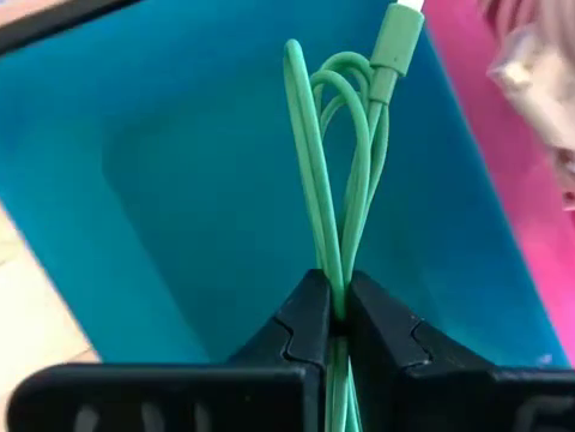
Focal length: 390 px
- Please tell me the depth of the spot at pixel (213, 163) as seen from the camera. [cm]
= 17.1
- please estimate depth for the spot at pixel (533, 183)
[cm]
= 13.8
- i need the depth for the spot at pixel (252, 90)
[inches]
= 6.8
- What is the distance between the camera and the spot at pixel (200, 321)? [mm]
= 173
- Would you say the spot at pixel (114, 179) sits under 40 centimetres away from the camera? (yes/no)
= Yes.
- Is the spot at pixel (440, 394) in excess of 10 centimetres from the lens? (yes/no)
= No.
